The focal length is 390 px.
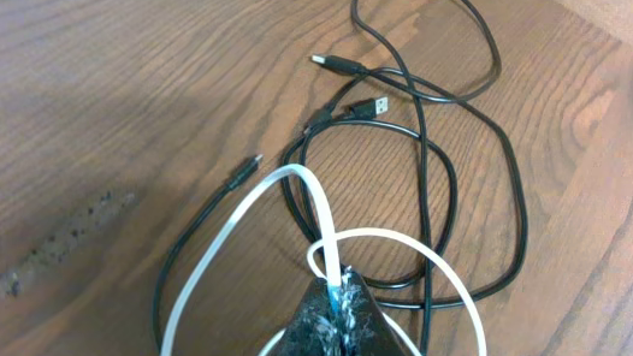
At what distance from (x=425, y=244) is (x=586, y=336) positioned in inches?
4.61

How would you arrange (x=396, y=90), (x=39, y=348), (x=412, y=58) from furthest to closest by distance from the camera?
(x=412, y=58), (x=396, y=90), (x=39, y=348)

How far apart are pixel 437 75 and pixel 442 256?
172 millimetres

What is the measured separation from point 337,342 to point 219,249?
0.184m

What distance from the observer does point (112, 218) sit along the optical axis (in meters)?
0.240

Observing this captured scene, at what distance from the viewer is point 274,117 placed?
29.6 centimetres

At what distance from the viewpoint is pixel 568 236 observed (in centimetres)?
27.9

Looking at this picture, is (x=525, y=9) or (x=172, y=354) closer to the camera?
(x=172, y=354)

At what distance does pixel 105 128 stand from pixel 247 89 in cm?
10.3

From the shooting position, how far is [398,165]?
0.950ft

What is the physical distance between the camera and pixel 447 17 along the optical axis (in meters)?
0.391

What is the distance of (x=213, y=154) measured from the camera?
27.2 centimetres

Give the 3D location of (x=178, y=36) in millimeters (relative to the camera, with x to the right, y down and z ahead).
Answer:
(-113, -116, 325)

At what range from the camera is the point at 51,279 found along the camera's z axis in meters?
0.218

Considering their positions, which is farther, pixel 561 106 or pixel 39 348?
pixel 561 106

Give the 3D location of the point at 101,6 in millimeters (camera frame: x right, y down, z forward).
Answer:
(-179, -143, 330)

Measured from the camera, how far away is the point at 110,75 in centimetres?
29.4

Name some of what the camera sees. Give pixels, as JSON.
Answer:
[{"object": "white cable", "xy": [197, 271]}, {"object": "black cable", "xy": [521, 211]}]
